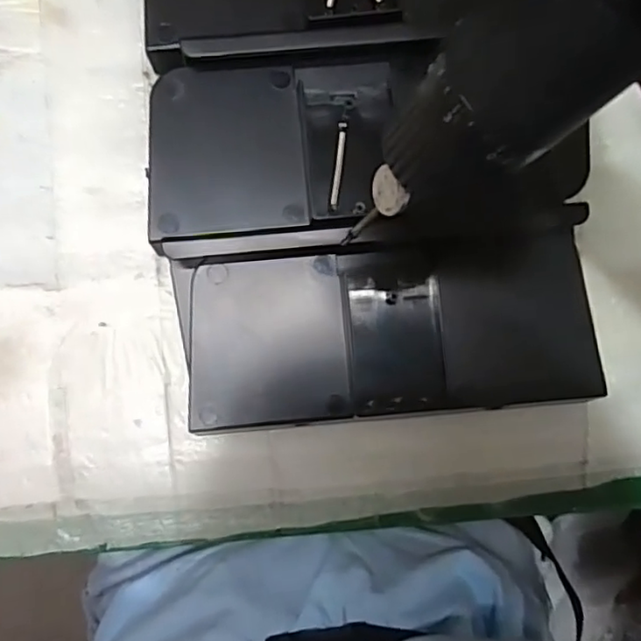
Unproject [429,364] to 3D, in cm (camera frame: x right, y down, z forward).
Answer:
(4.4, 1.8, 24.7)

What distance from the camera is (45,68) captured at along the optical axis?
0.857 ft

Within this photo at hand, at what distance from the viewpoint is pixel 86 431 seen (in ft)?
0.846

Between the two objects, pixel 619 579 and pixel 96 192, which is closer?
pixel 96 192

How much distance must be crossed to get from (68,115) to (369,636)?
304mm

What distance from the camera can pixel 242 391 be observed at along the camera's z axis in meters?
0.244

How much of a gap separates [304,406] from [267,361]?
0.023 metres

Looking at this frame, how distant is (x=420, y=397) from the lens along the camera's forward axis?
9.72 inches

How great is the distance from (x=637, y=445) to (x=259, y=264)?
18.4 centimetres

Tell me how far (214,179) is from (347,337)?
0.082 m

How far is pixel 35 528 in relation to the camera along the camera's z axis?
259 mm

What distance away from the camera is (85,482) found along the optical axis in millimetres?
258

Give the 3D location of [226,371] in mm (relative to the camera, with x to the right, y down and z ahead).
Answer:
(-38, 20, 245)

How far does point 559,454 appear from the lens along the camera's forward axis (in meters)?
0.267

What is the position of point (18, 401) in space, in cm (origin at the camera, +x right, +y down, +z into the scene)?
(-12.6, 3.4, 25.6)

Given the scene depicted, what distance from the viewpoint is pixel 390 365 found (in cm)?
24.6

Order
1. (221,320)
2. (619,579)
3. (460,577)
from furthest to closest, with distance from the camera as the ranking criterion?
(619,579) > (460,577) > (221,320)

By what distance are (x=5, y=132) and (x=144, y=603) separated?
31.9 centimetres

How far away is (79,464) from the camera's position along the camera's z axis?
257 mm

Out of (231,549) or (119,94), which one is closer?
(119,94)

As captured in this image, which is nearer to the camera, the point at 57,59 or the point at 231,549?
the point at 57,59

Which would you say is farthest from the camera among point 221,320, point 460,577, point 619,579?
point 619,579

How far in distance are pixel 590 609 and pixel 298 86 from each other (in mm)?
767
